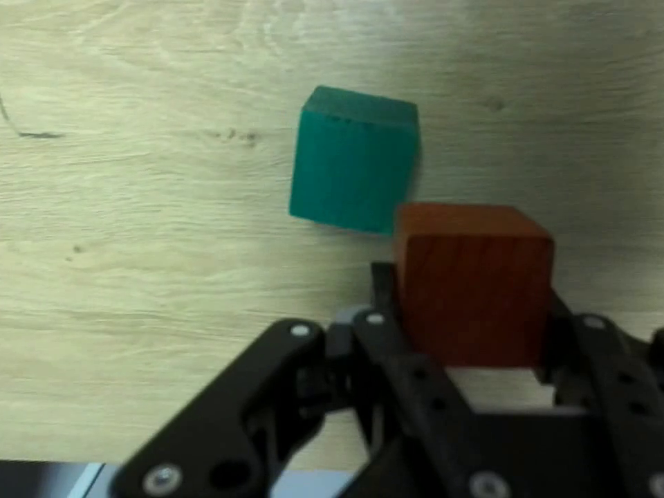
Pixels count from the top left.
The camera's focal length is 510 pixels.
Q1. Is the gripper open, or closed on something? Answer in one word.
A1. Closed

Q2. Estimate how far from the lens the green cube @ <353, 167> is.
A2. Approx. 0.217 metres

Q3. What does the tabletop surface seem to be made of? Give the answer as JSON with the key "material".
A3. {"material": "wood"}

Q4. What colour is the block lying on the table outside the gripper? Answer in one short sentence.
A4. The block on the table is teal green.

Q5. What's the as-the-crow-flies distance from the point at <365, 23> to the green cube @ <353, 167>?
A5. Approx. 0.075 metres

